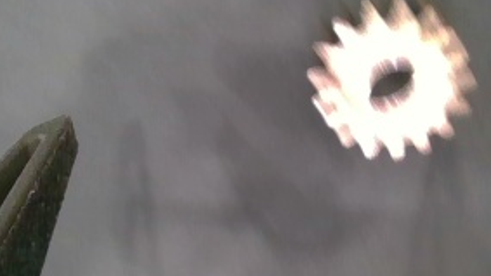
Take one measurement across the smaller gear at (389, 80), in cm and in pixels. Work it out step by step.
Physical span ≈ 4.1 cm
Opposite edges: (326, 123), (455, 37)
Span in the image = √((455 − 326)² + (123 − 37)²) = 155 px
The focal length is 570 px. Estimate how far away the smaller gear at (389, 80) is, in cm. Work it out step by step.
Distance = focal length × physical span / span in the image = 570 × 4.1 / 155 = 15.1 cm
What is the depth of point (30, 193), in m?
0.100
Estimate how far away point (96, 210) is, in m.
0.212
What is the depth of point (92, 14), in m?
0.172
